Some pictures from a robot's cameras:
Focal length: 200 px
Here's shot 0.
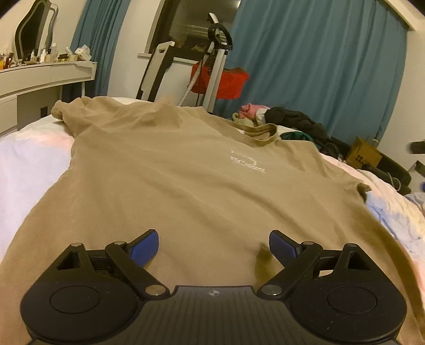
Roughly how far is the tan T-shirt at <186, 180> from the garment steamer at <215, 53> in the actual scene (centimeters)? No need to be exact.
96 centimetres.
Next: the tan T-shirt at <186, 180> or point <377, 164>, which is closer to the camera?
The tan T-shirt at <186, 180>.
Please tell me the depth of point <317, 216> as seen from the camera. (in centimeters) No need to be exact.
22 centimetres.
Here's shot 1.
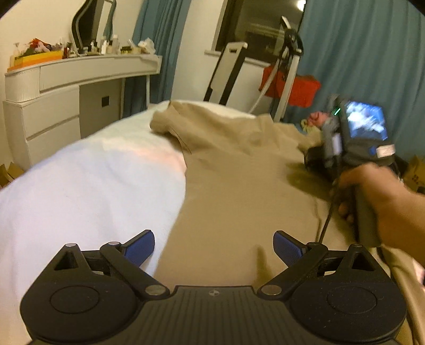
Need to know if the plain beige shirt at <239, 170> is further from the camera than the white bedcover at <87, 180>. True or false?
True.
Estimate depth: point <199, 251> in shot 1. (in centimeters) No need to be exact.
17 centimetres.
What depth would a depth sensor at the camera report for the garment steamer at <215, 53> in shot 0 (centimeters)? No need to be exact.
88 centimetres.
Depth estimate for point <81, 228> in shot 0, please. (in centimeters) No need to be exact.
13 centimetres.
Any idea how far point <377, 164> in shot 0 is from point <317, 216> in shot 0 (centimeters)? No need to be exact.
179 centimetres.
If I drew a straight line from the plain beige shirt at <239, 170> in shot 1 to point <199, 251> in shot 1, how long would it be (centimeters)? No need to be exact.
14 centimetres.
